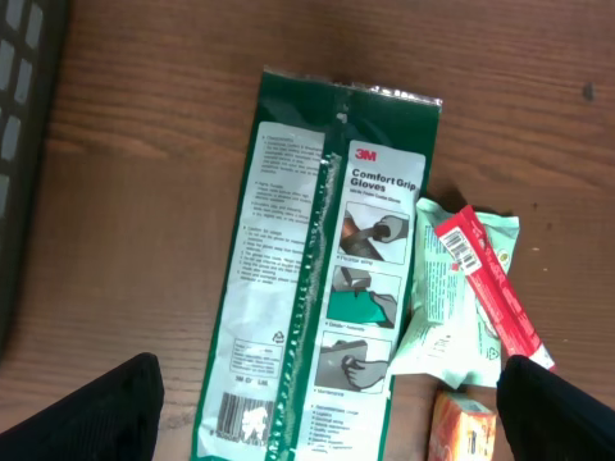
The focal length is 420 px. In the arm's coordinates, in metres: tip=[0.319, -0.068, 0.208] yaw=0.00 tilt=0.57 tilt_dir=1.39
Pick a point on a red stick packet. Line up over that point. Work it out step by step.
Red stick packet: pixel (461, 234)
Where the gripper would land: (293, 308)
Error right in the picture ~ 0.113 m
Error up in the picture ~ 0.052 m
Picture right, in the arm's axes = (cos(yaw), sin(yaw)) = (cos(0.00), sin(0.00)) = (1.000, 0.000)
Picture up, in the arm's axes = (-sin(yaw), cos(yaw)) = (0.000, 1.000)
Move = error right * picture right + error up * picture up = 0.113 * (1.000, 0.000) + 0.052 * (0.000, 1.000) = (0.113, 0.052) m
New position = tip + move = (0.319, -0.068) + (0.113, 0.052) = (0.432, -0.016) m
Length of the move = sqrt(0.113**2 + 0.052**2) = 0.124 m
Lined up already (within 0.02 m)? 0.124 >= 0.02, so no
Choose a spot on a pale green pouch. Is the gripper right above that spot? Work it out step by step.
Pale green pouch: pixel (450, 343)
Where the gripper would land: (293, 308)
Error right in the picture ~ 0.107 m
Error up in the picture ~ -0.023 m
Picture right, in the arm's axes = (cos(yaw), sin(yaw)) = (cos(0.00), sin(0.00)) = (1.000, 0.000)
Picture up, in the arm's axes = (-sin(yaw), cos(yaw)) = (0.000, 1.000)
Move = error right * picture right + error up * picture up = 0.107 * (1.000, 0.000) + (-0.023) * (0.000, 1.000) = (0.107, -0.023) m
New position = tip + move = (0.319, -0.068) + (0.107, -0.023) = (0.426, -0.091) m
Length of the move = sqrt(0.107**2 + (-0.023)**2) = 0.109 m
Lined up (within 0.02 m)? 0.109 >= 0.02, so no
